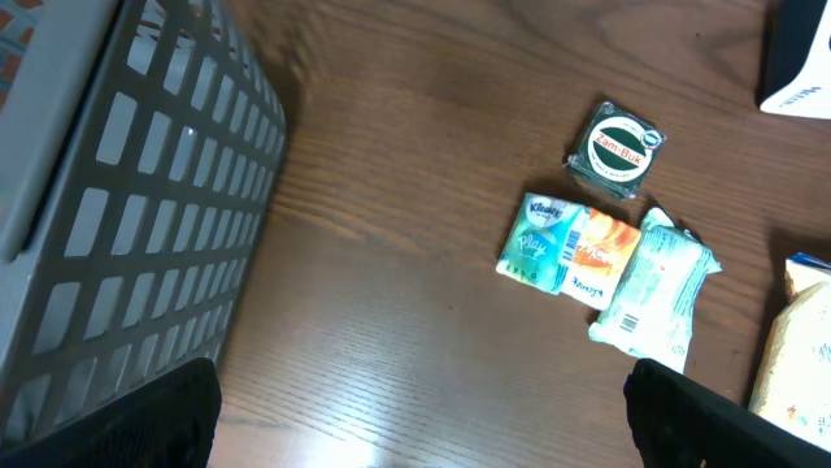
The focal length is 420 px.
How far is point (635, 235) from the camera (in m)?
0.352
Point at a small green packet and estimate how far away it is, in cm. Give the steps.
Pixel: (621, 142)
Edge pixels: (597, 185), (635, 115)
Apparent size = √((635 − 597)² + (185 − 115)²) = 80 px
Real size ≈ 6.7 cm
Depth = focal length × real size ÷ apparent size = 420 × 6.7 ÷ 80 = 35.2 cm
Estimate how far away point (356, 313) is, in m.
0.382
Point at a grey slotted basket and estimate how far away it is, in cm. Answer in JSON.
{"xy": [146, 228], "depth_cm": 19.5}
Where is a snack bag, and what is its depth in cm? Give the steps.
Pixel: (644, 324)
Edge pixels: (634, 355), (681, 232)
Apparent size = √((681 − 634)² + (355 − 232)²) = 132 px
Real size ≈ 11.0 cm
Depth = focal length × real size ÷ apparent size = 420 × 11.0 ÷ 132 = 35.0 cm
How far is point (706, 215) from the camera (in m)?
0.379
